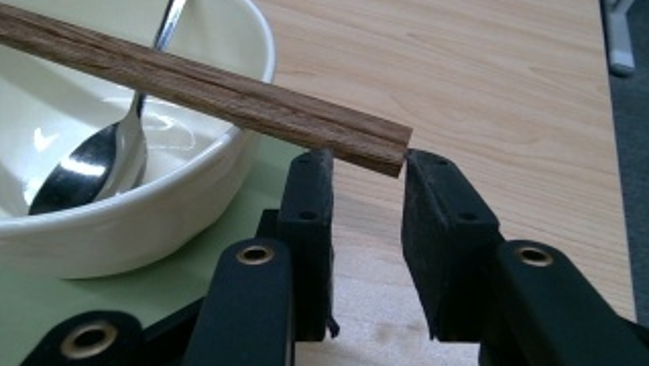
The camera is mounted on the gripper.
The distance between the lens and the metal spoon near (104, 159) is 0.152 meters.
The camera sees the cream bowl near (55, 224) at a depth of 0.094 meters.
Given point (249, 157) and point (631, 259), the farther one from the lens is point (631, 259).
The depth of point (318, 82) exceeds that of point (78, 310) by 0.088 meters.
